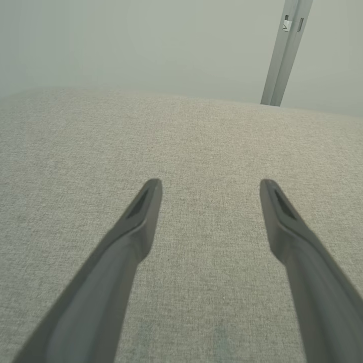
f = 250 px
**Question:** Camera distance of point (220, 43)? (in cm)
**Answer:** 65.8 centimetres

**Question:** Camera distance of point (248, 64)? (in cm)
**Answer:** 68.4 centimetres

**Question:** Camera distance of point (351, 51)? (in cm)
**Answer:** 64.0 centimetres

